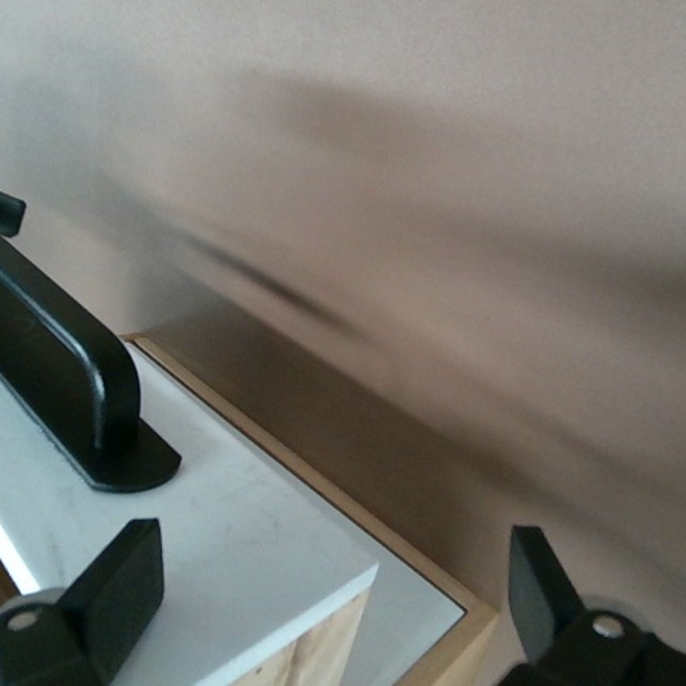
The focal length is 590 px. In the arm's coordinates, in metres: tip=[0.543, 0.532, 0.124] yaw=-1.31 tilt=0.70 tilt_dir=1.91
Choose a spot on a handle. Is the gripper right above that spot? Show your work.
Handle: at (40, 352)
Where the gripper would land: (536, 419)
Gap right in the image: about -0.145 m
Gap up in the image: about 0.037 m
Image right, in the arm's axes = (cos(yaw), sin(yaw)) = (cos(-1.31), sin(-1.31)) = (0.258, -0.966)
Image up, in the arm's axes = (-sin(yaw), cos(yaw)) = (0.966, 0.258)
Move = gap right * image right + gap up * image up = -0.145 * (0.258, -0.966) + 0.037 * (0.966, 0.258) = (-0.002, 0.150) m
New position = tip + move = (0.543, 0.532) + (-0.002, 0.150) = (0.541, 0.682) m
Length of the move = sqrt((-0.002)^2 + 0.150^2) = 0.150 m
Lined up (within 0.02 m)? 0.150 >= 0.02, so no
